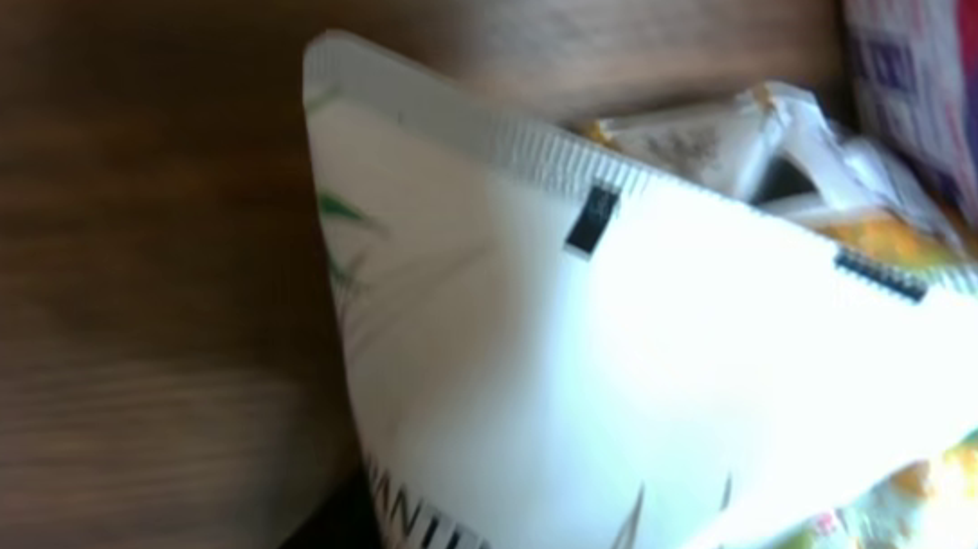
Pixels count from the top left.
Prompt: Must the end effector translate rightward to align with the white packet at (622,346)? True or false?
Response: True.

